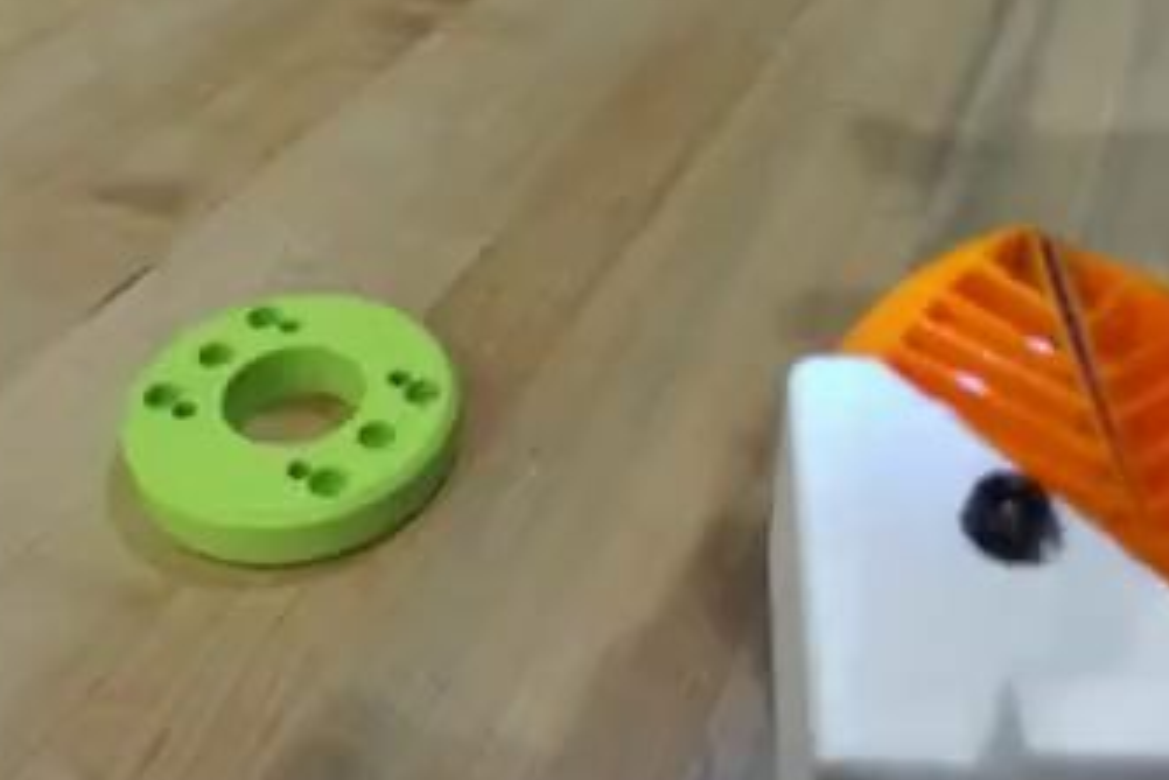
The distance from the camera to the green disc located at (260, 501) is 324 mm.
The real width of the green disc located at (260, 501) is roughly 86 mm.
